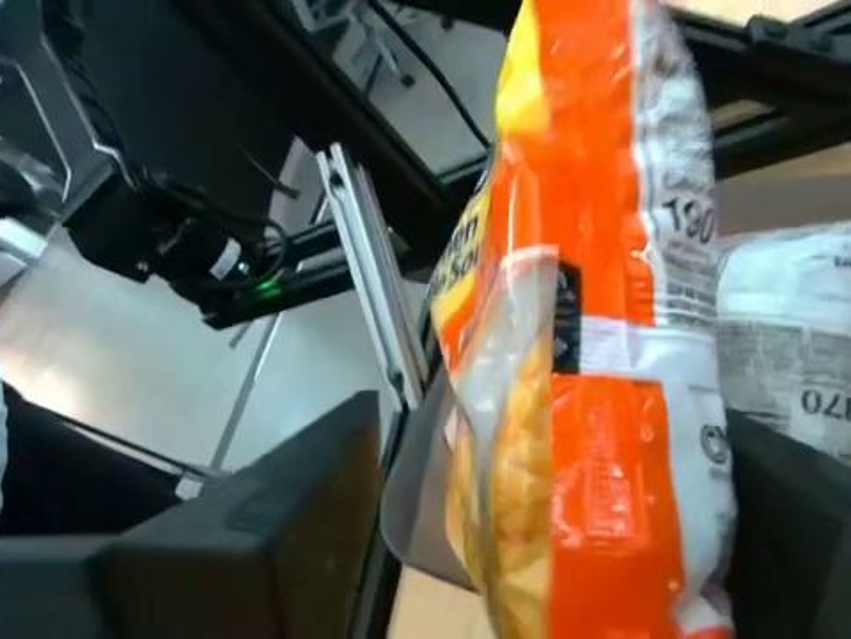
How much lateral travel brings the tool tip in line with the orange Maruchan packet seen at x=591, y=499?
Right by 0.5 centimeters.
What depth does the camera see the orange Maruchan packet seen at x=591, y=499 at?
~6.5 centimeters.
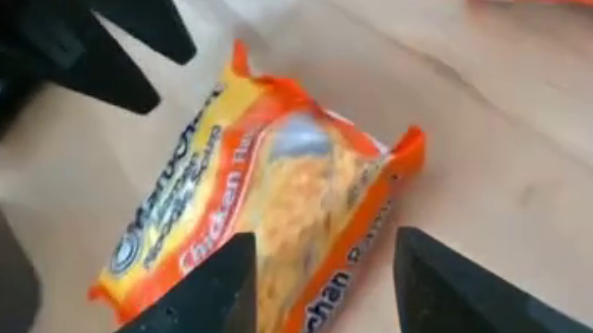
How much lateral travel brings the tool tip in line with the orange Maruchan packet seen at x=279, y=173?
Left by 0.8 centimeters.
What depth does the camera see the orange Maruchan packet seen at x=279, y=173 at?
~20.5 centimeters.
